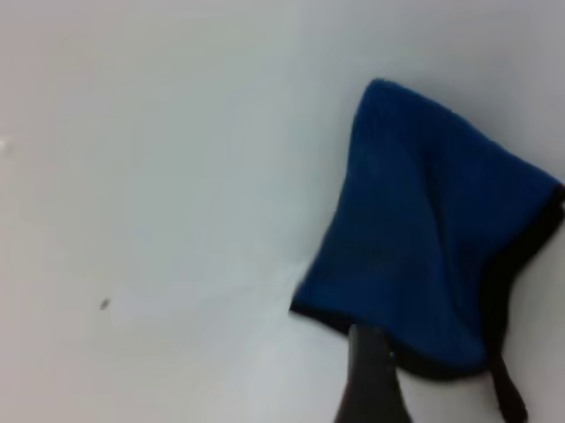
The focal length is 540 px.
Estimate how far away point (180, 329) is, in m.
0.267
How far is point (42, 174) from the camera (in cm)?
25.9
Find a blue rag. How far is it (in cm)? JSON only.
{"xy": [444, 215], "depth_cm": 24.4}
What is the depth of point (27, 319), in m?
0.272
